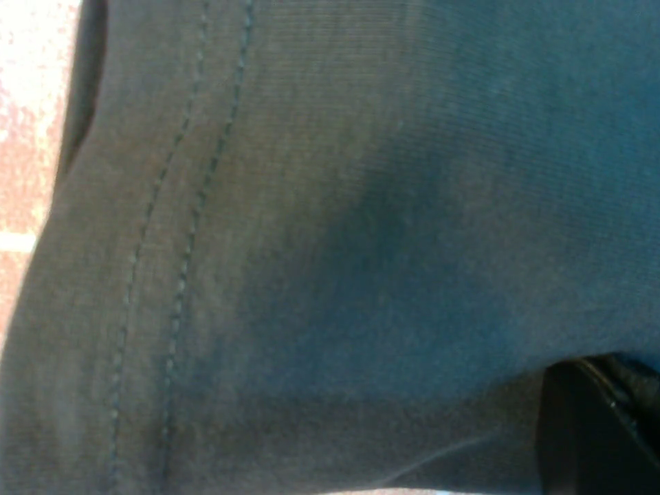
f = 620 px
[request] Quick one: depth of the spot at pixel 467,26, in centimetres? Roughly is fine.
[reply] 10 centimetres
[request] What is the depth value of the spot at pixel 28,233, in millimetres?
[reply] 106 millimetres
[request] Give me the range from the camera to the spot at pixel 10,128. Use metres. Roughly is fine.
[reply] 0.10 metres
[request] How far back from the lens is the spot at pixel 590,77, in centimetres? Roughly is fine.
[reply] 10 centimetres
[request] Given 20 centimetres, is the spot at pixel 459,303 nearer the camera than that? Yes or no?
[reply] yes
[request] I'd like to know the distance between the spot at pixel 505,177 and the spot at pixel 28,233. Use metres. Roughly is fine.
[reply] 0.08 metres
